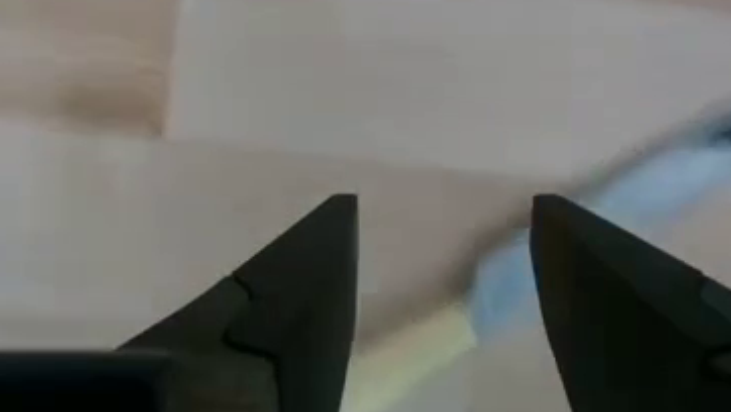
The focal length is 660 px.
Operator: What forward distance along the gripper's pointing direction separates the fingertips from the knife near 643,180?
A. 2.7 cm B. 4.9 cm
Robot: B
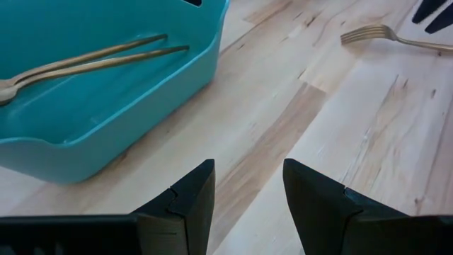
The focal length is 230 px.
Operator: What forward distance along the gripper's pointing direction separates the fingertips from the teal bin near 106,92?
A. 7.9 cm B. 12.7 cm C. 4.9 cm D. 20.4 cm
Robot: B
